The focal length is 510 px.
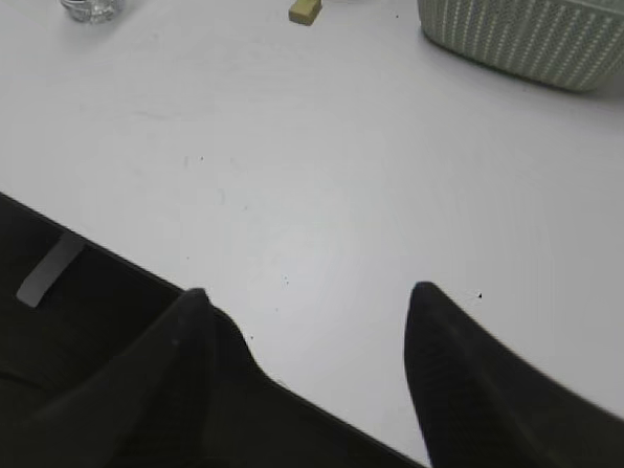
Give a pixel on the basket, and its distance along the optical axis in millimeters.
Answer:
(534, 23), 391 millimeters

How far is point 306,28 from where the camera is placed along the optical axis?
48.8 centimetres

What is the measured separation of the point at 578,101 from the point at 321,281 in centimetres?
27.2

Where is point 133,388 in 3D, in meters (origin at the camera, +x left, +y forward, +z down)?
(0.027, 0.079, 0.023)

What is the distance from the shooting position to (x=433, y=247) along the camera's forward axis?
36.8 centimetres

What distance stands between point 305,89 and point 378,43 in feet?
0.291

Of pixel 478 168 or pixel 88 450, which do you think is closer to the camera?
pixel 88 450

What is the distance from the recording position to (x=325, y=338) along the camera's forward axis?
0.339 meters

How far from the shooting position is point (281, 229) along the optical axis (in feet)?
1.248

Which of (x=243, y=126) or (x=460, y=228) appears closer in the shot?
(x=460, y=228)

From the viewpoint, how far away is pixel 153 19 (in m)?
0.499

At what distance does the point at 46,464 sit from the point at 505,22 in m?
0.435

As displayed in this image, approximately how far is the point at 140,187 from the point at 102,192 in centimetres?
3.0

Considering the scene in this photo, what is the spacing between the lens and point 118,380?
0.081 meters

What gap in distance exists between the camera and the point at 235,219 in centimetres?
38.7

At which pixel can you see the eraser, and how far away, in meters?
(305, 6), 0.486 meters

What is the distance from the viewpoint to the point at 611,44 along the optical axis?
379 millimetres

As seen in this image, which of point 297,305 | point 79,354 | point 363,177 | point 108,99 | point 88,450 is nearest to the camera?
point 88,450

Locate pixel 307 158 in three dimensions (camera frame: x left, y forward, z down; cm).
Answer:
(0.4, 41.2, -6.1)
